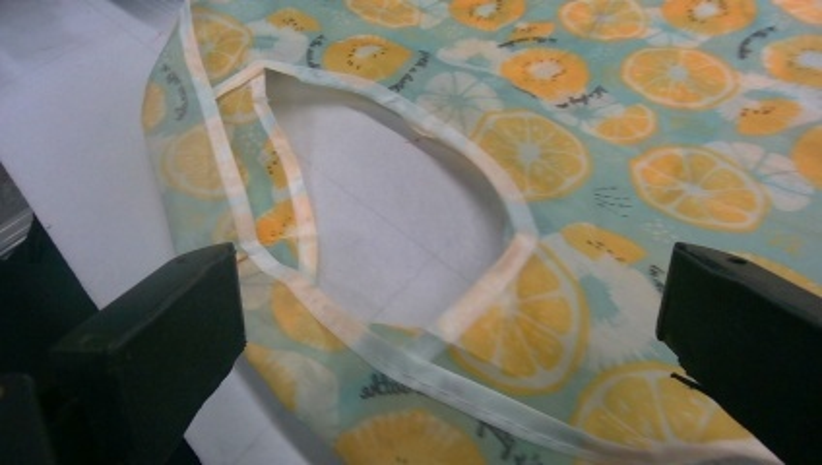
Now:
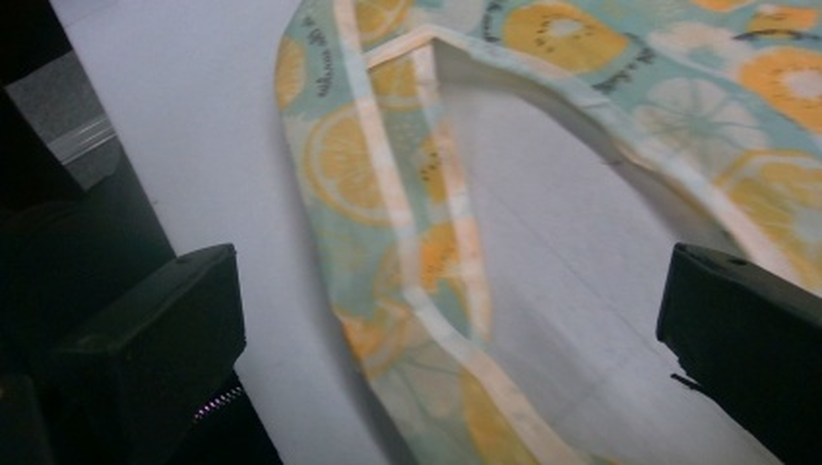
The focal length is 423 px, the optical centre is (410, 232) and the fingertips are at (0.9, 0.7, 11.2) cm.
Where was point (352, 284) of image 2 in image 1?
[195, 240]
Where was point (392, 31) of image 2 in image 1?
[235, 69]
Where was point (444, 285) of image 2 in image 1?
[283, 242]
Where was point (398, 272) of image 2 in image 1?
[234, 229]
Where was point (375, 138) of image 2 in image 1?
[218, 142]
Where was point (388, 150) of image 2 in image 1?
[229, 149]
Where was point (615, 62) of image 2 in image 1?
[402, 69]
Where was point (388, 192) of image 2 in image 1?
[226, 176]
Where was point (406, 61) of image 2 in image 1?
[246, 88]
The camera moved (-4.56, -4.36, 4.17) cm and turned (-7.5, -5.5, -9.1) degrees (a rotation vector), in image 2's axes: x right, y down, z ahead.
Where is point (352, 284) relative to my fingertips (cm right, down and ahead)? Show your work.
Match in image 1: (195, 240)
Lens distortion: small
Without the rotation = (195, 240) rotated by (7.5, 5.5, 9.1) degrees = (247, 155)
Parallax in y = 155 - 284 = -129 px
Pixels from centre = 155 - 232 = -77 px
Depth = (focal length * move down - pixels from centre * move ahead) / parallax = (423 * (-4.36) - (-77) * 4.17) / (-129) = (-1844.28 - (-321.09)) / (-129) = -1523.19 / (-129) = 11.8 cm
Right of the camera = (x - centre x) * depth / focal length = (352 - 410) * 11.8 / 423 = -1.6 cm
Down from the camera = (y - centre y) * depth / focal length = (284 - 232) * 11.8 / 423 = 1.5 cm
From the fingertips = (right, down, depth) - fingertips = (-1.6, 1.5, 11.8) - (0.9, 0.7, 11.2) = (-2.5, 0.8, 0.6) cm
Would the fingertips close on that exact spot? maybe
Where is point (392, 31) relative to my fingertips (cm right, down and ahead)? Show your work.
Match in image 1: (235, 69)
Lens distortion: small
Without the rotation = (235, 69) rotated by (7.5, 5.5, 9.1) degrees = (304, -16)
Parallax in x = 304 - 392 = -88 px
Pixels from centre = 304 - 410 = -106 px
Depth = (focal length * move right - pixels from centre * move ahead) / parallax = (423 * (-4.56) - (-106) * 4.17) / (-88) = (-1928.88 - (-442.02)) / (-88) = -1486.86 / (-88) = 16.9 cm
Right of the camera = (x - centre x) * depth / focal length = (392 - 410) * 16.9 / 423 = -0.7 cm
Down from the camera = (y - centre y) * depth / focal length = (31 - 232) * 16.9 / 423 = -8.0 cm
From the fingertips = (right, down, depth) - fingertips = (-0.7, -8.0, 16.9) - (0.9, 0.7, 11.2) = (-1.6, -8.7, 5.7) cm
Would the fingertips close on that exact spot? no
